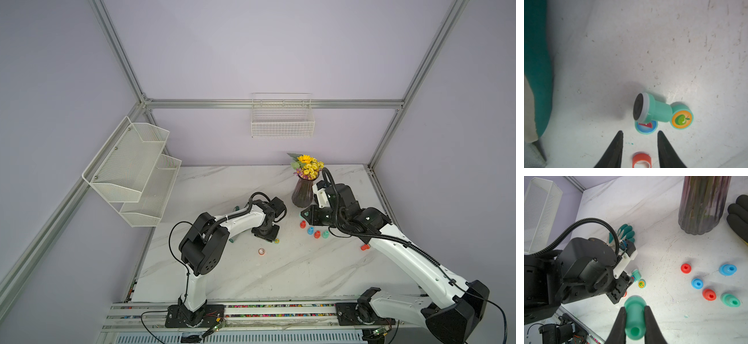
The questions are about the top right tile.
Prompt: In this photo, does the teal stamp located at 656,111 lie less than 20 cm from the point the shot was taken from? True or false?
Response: true

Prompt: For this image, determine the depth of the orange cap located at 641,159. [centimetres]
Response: I'd say 12.3 cm.

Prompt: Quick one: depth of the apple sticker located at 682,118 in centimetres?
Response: About 10.0 cm.

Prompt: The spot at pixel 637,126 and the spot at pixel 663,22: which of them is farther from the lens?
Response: It would be the spot at pixel 637,126.

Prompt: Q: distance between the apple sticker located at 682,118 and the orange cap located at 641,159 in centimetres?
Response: About 7.5 cm.

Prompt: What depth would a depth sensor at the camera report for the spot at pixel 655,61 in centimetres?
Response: Its depth is about 8.9 cm.

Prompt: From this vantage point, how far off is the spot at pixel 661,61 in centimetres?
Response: The depth is 8.9 cm.

